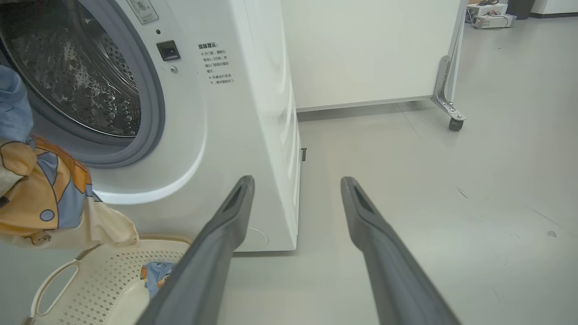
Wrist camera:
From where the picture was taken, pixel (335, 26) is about 72.4 centimetres away.
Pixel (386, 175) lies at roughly 66.5 centimetres from the camera.
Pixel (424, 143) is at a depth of 75.7 centimetres.
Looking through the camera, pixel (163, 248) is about 44.9 centimetres away.
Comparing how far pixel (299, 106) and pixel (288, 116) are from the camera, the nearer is pixel (288, 116).
